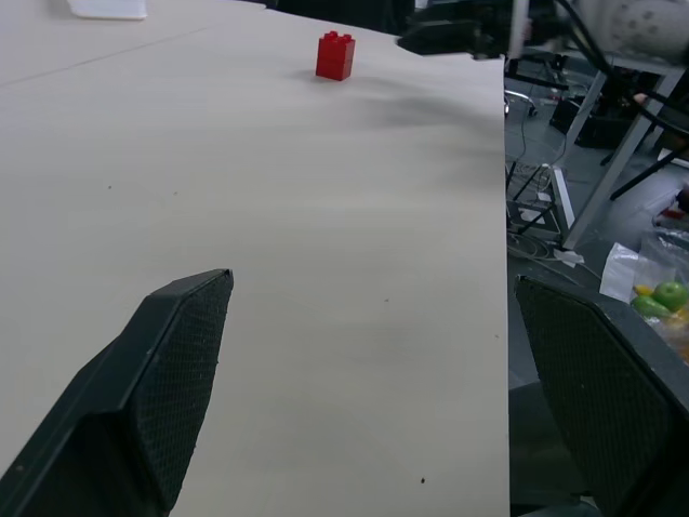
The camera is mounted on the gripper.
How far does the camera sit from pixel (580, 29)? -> 0.354 metres
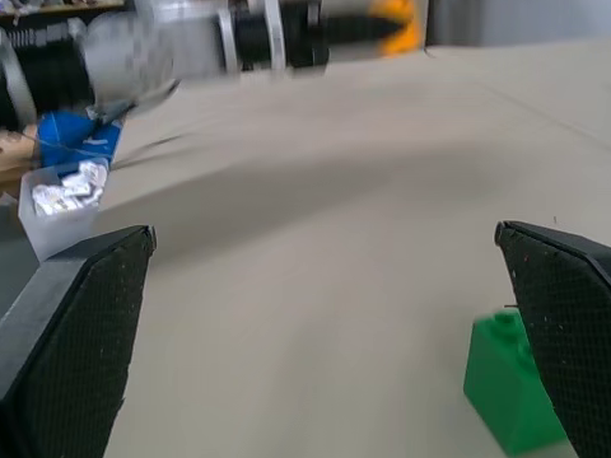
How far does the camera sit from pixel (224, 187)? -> 0.366 metres
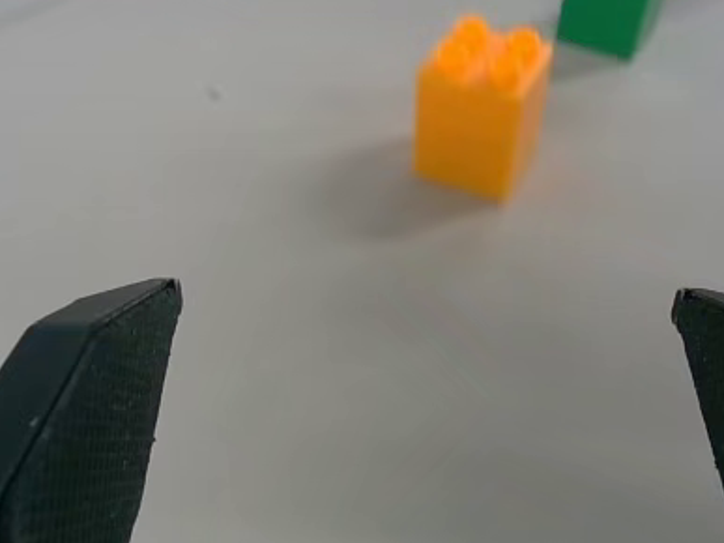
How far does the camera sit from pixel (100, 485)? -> 0.073 metres
